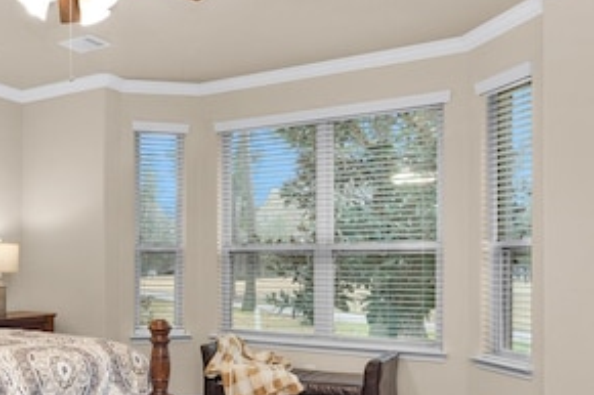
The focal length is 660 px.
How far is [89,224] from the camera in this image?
526cm

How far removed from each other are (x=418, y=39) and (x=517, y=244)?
1539mm

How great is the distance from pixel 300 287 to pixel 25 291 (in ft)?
7.82

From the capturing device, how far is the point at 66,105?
549 centimetres

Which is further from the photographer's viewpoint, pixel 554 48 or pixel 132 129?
pixel 132 129

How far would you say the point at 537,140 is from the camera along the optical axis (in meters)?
4.18

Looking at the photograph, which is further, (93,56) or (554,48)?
(93,56)

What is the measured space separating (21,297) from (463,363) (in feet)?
11.9

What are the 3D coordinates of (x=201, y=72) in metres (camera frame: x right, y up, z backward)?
(-0.78, 0.98, -5.41)

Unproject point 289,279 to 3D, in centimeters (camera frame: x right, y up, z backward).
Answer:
(-7, -67, -540)

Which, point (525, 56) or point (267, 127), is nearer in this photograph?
point (525, 56)

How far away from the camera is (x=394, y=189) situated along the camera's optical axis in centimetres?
513

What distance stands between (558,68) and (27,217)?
13.5ft

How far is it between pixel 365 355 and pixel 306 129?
1808 mm

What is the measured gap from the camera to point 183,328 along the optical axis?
5.53 meters

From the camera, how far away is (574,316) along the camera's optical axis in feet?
12.4

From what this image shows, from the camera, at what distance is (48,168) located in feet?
18.1

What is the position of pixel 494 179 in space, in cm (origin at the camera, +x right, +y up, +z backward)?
(127, 10, -473)

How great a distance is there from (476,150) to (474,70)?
0.53m

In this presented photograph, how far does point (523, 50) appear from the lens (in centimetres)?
442

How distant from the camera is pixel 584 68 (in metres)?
3.90
